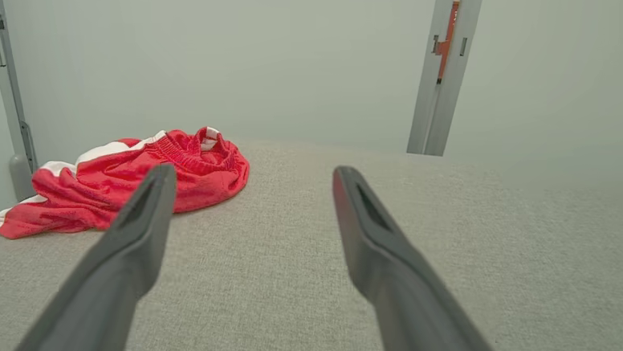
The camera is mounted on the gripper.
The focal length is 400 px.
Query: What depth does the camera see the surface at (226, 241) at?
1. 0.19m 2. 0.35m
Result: 2
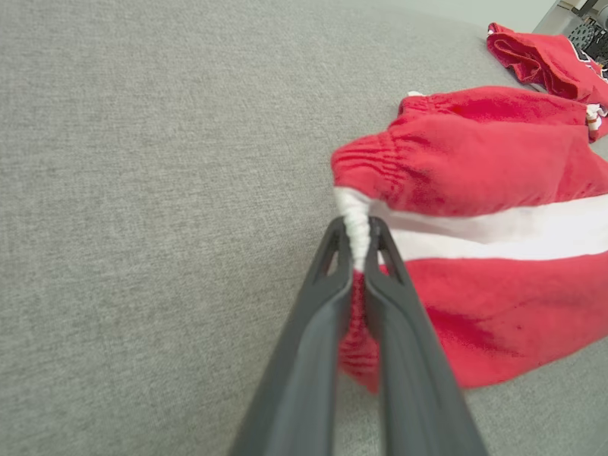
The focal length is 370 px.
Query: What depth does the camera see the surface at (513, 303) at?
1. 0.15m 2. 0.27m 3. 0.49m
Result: 1
